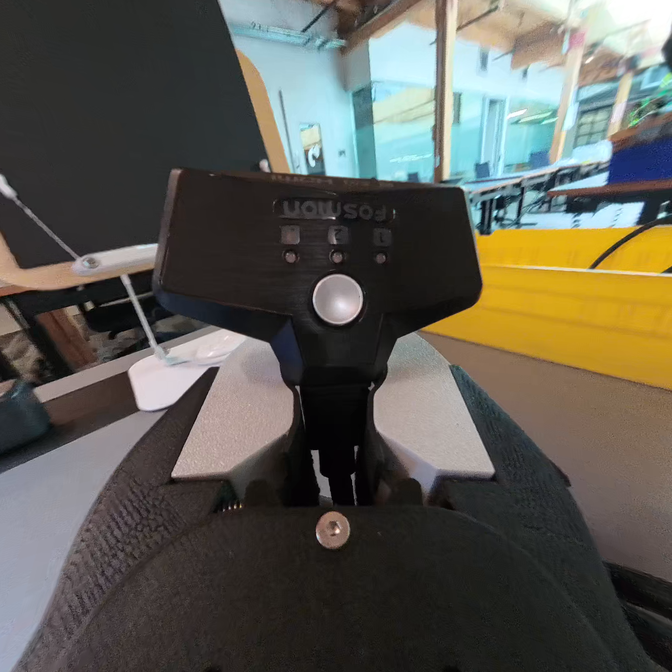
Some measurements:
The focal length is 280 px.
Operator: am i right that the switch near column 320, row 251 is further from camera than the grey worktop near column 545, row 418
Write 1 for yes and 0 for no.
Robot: 0
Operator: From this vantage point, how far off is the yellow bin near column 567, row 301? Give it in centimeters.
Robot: 26.0 centimeters
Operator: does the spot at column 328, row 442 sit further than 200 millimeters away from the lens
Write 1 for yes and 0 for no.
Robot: 0
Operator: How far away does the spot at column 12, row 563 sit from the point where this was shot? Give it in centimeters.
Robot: 18.5 centimeters
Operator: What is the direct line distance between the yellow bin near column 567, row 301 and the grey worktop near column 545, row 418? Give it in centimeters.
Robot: 11.1 centimeters
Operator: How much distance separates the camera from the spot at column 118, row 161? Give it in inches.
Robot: 11.4 inches
